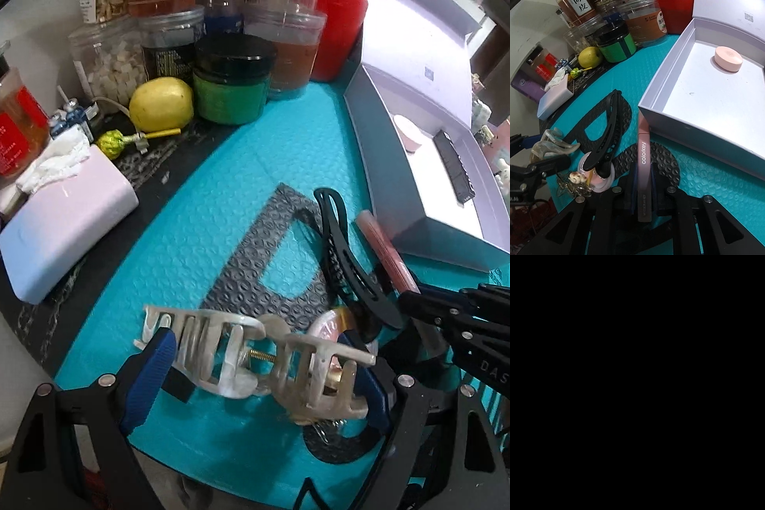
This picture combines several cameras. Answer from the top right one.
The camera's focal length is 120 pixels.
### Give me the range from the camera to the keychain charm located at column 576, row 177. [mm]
128mm

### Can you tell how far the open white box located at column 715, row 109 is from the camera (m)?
0.127m

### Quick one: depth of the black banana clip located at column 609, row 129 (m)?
0.147m

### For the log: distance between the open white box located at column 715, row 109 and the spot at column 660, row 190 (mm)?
117mm

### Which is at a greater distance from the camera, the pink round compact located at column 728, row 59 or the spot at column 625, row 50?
The spot at column 625, row 50

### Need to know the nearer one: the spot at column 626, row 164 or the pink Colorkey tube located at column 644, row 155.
The pink Colorkey tube located at column 644, row 155

